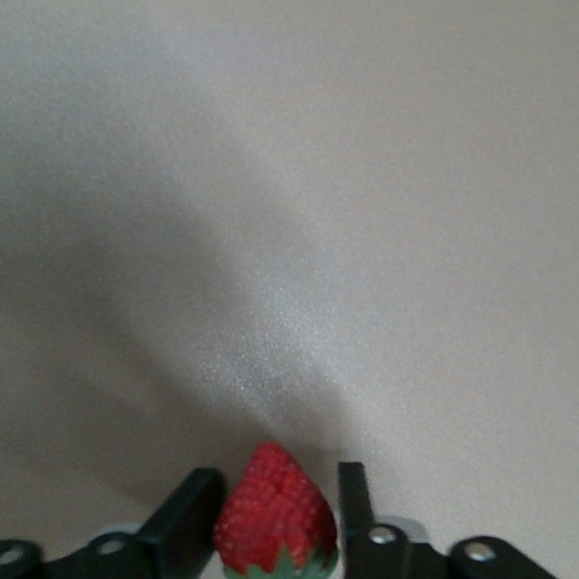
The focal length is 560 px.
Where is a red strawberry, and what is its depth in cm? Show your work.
Pixel: (275, 535)
Endpoints: (217, 521), (330, 510)
Span in pixels = sqrt((330 - 217)**2 + (521 - 510)**2) = 114 px
Real span ~ 2.8 cm
Distance from the camera = focal length * real span / span in pixels = 560 * 2.8 / 114 = 13.8 cm
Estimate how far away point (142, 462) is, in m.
0.145
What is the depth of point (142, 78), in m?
0.142
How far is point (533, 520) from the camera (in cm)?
17.7
